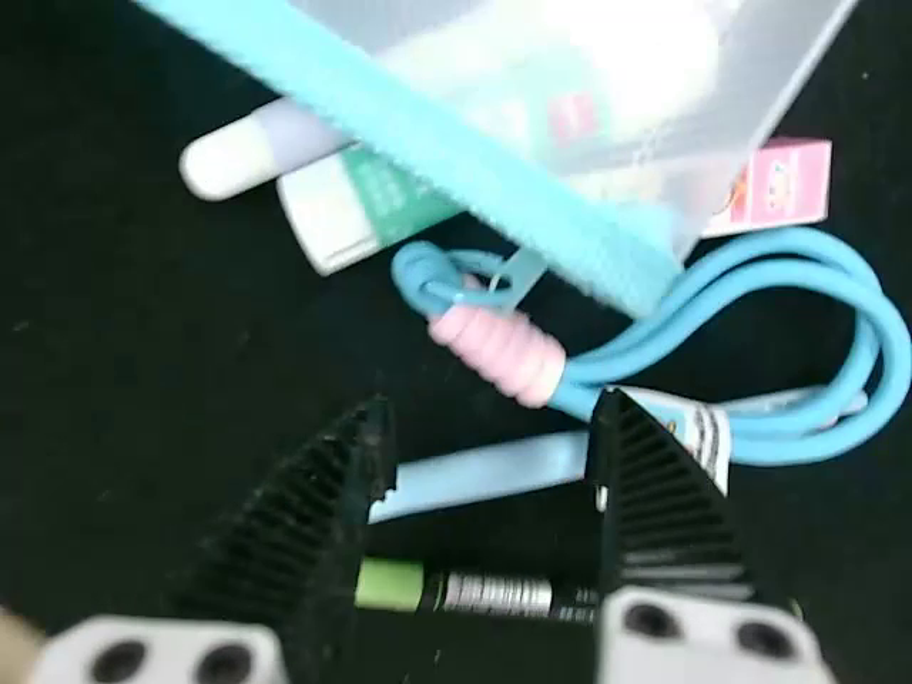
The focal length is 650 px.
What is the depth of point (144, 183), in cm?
13.1
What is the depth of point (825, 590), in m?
0.20
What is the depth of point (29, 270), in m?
0.13
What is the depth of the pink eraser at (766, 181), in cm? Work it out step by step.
Actual size ≈ 1.7 cm
Opposite edges: (762, 148), (773, 227)
Size in the image = √((773 − 762)² + (227 − 148)²) = 80 px
Depth = focal length × actual size / size in the image = 650 × 1.7 / 80 = 13.8 cm
